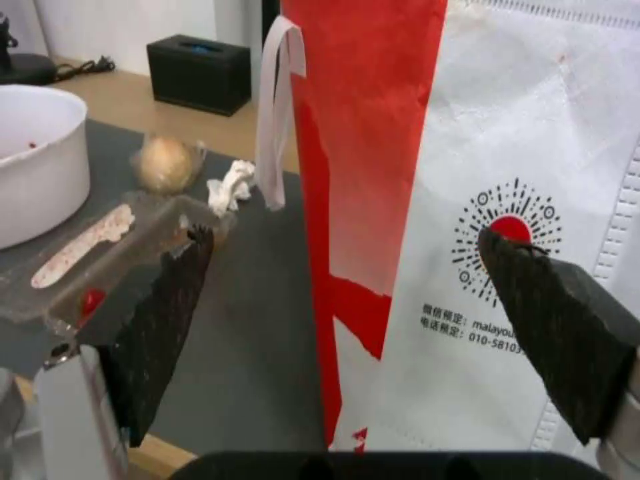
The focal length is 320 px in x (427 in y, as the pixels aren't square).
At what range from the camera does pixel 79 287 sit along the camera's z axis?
33.5cm

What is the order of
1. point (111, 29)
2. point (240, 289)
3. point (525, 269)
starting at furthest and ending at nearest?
point (111, 29) → point (240, 289) → point (525, 269)

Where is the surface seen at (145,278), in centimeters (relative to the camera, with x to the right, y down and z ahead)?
(-4.8, 0.8, 8.9)

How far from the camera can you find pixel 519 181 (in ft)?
0.459

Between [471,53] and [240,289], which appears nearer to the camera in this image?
[471,53]

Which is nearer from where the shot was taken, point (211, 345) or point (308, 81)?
point (308, 81)

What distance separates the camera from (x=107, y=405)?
0.226 feet

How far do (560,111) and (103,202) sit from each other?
0.559m

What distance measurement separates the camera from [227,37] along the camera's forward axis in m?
0.862

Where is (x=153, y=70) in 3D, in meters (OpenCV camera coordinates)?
(-0.381, -0.290, 0.737)

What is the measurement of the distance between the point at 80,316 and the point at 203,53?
0.548m

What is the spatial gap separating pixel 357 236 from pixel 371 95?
0.188 feet

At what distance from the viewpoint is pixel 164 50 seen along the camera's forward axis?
2.343 feet

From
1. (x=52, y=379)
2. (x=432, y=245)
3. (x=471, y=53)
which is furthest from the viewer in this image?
(x=432, y=245)

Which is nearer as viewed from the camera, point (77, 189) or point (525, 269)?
point (525, 269)

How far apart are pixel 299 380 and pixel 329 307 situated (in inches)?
5.86

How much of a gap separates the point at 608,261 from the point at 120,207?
0.515m

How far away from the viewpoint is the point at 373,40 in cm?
14.5

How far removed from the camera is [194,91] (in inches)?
29.05

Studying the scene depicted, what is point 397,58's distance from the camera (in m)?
0.141

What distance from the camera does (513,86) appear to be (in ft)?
0.421

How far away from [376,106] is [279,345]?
262 millimetres

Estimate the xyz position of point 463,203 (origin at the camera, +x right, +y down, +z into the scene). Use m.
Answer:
(0.066, -0.013, 0.149)
